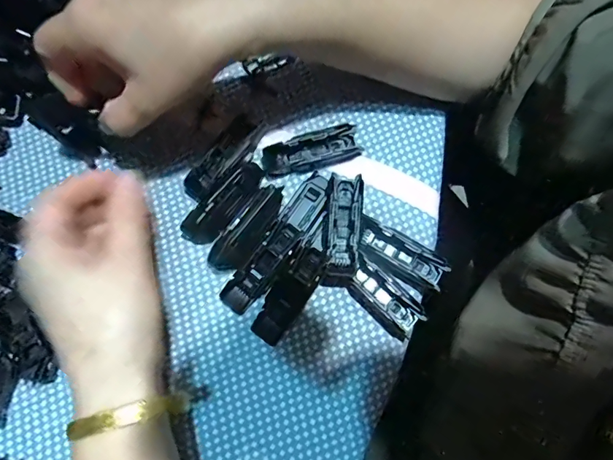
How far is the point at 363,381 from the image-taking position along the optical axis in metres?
0.258

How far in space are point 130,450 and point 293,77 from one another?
25.5cm

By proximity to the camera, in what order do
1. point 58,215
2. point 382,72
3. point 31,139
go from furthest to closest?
point 31,139, point 382,72, point 58,215

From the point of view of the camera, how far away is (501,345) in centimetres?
26.7

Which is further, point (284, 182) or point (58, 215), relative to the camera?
point (284, 182)

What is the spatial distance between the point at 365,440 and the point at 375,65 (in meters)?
0.228

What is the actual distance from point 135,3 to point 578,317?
0.283 meters

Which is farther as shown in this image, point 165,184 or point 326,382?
point 165,184

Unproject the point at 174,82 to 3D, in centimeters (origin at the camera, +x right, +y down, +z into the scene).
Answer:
(-6.9, -7.7, 22.0)

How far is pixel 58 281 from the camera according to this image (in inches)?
7.43

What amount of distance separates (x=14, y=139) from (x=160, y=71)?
6.45 inches

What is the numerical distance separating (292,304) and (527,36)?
22.4 cm

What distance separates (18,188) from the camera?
11.53 inches

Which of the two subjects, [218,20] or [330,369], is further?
[330,369]

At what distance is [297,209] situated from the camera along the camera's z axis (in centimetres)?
27.7

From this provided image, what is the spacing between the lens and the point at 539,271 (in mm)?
256

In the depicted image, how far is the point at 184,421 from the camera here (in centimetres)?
25.3

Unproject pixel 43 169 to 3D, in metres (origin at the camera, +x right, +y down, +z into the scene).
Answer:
(-0.186, -0.043, 0.298)

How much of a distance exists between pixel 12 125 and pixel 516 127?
35.3 cm

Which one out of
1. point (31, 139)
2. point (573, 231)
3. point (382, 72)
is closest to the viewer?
point (573, 231)

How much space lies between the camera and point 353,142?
29.8 centimetres

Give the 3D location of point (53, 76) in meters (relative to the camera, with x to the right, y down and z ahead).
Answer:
(-0.145, -0.088, 0.241)

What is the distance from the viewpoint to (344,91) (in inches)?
12.15
